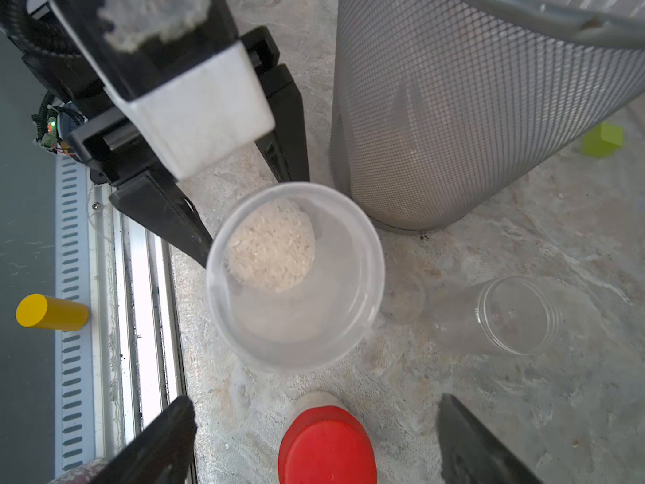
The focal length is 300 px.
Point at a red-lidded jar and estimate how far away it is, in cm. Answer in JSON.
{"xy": [328, 449], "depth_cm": 21.0}
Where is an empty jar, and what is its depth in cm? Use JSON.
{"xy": [514, 315], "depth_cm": 25.9}
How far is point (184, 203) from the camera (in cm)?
16.0
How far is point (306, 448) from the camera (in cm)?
21.0
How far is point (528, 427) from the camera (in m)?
0.333
